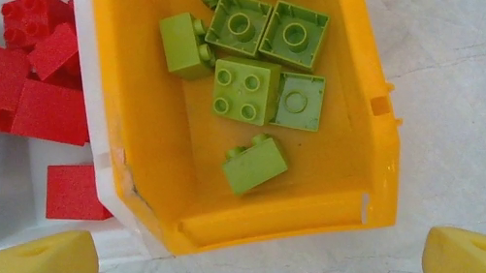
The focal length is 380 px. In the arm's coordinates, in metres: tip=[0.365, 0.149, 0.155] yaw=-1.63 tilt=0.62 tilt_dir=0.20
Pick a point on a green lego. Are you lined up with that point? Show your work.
Green lego: at (251, 166)
Spot straight below the gripper: (293, 205)
Error right in the picture ≈ -0.022 m
Error up in the picture ≈ 0.018 m
Picture right, in the arm's axes = (cos(yaw), sin(yaw)) = (cos(-1.63), sin(-1.63)) = (-0.059, -0.998)
Picture up, in the arm's axes = (-sin(yaw), cos(yaw)) = (0.998, -0.059)
Move = error right * picture right + error up * picture up = -0.022 * (-0.059, -0.998) + 0.018 * (0.998, -0.059) = (0.019, 0.021) m
Target = tip + move = (0.365, 0.149) + (0.019, 0.021) = (0.384, 0.170) m
Distance to move = sqrt(0.019^2 + 0.021^2) = 0.028 m
Lined up (within 0.02 m)? 0.028 >= 0.02, so no
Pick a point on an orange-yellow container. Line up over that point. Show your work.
Orange-yellow container: at (170, 143)
Spot straight below the gripper: (293, 205)
Error right in the picture ≈ -0.067 m
Error up in the picture ≈ 0.031 m
Picture right, in the arm's axes = (cos(yaw), sin(yaw)) = (cos(-1.63), sin(-1.63)) = (-0.059, -0.998)
Picture up, in the arm's axes = (-sin(yaw), cos(yaw)) = (0.998, -0.059)
Move = error right * picture right + error up * picture up = -0.067 * (-0.059, -0.998) + 0.031 * (0.998, -0.059) = (0.035, 0.065) m
Target = tip + move = (0.365, 0.149) + (0.035, 0.065) = (0.400, 0.214) m
Distance to move = sqrt(0.035^2 + 0.065^2) = 0.074 m
Lined up before the move (within 0.02 m)? 0.074 >= 0.02, so no
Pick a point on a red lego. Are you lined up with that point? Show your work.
Red lego: at (70, 196)
Spot straight below the gripper: (293, 205)
Error right in the picture ≈ -0.132 m
Error up in the picture ≈ 0.002 m
Picture right, in the arm's axes = (cos(yaw), sin(yaw)) = (cos(-1.63), sin(-1.63)) = (-0.059, -0.998)
Picture up, in the arm's axes = (-sin(yaw), cos(yaw)) = (0.998, -0.059)
Move = error right * picture right + error up * picture up = -0.132 * (-0.059, -0.998) + 0.002 * (0.998, -0.059) = (0.010, 0.132) m
Target = tip + move = (0.365, 0.149) + (0.010, 0.132) = (0.375, 0.281) m
Distance to move = sqrt(0.010^2 + 0.132^2) = 0.132 m
Lined up (within 0.02 m)? 0.132 >= 0.02, so no
